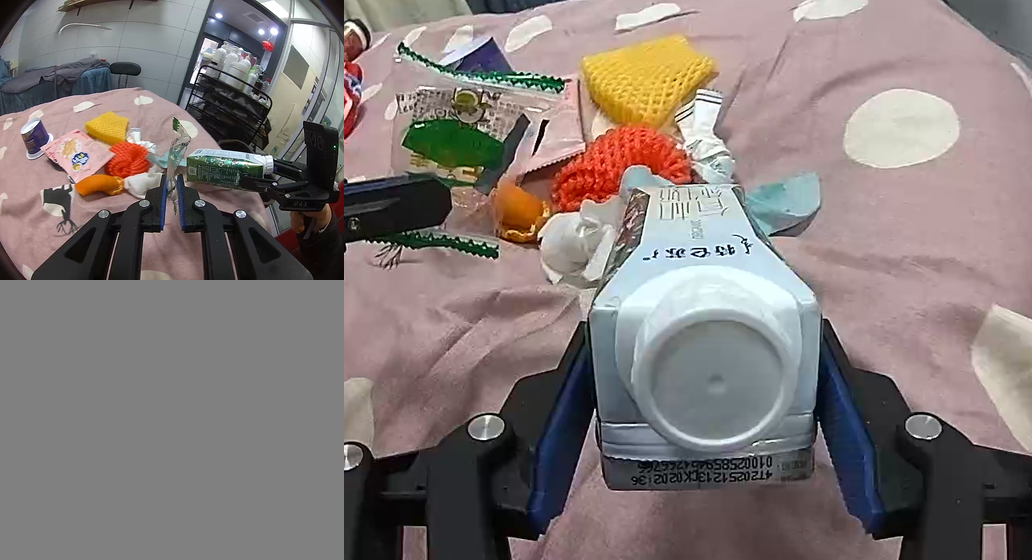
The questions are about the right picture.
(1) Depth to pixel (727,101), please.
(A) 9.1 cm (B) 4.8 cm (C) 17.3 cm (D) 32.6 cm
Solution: (D) 32.6 cm
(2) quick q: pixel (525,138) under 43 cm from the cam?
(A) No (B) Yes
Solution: (B) Yes
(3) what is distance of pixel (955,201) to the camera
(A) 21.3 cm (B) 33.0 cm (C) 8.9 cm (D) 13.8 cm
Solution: (A) 21.3 cm
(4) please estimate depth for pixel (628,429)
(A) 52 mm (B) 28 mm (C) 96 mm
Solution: (C) 96 mm
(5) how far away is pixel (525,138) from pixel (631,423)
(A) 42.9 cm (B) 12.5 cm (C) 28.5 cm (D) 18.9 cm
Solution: (B) 12.5 cm
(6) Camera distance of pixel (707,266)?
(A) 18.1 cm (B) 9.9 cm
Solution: (B) 9.9 cm
